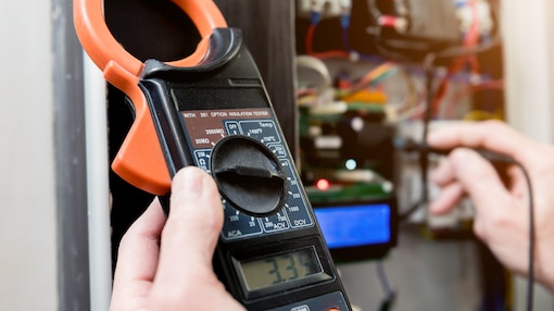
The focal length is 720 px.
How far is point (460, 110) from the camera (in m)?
0.714
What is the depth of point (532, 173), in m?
0.529
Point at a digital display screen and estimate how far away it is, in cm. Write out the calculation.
Pixel: (280, 269)
Opposite edges: (242, 276), (318, 260)
Size in the image = √((318 - 242)² + (276 - 260)²) = 78 px
Actual size ≈ 3.7 cm
Depth = focal length · actual size / size in the image = 720 · 3.7 / 78 = 34.2 cm
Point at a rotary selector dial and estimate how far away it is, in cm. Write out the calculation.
Pixel: (249, 175)
Opposite edges: (221, 139), (277, 211)
Size in the image = √((277 - 221)² + (211 - 139)²) = 91 px
Actual size ≈ 4.5 cm
Depth = focal length · actual size / size in the image = 720 · 4.5 / 91 = 35.6 cm
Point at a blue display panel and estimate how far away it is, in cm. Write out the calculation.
Pixel: (355, 225)
Opposite edges: (319, 225), (390, 224)
Size in the image = √((390 - 319)² + (225 - 224)²) = 71 px
Actual size ≈ 5.3 cm
Depth = focal length · actual size / size in the image = 720 · 5.3 / 71 = 53.7 cm
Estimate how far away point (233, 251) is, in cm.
33.4
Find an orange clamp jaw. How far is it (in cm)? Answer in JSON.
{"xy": [125, 65], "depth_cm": 34.4}
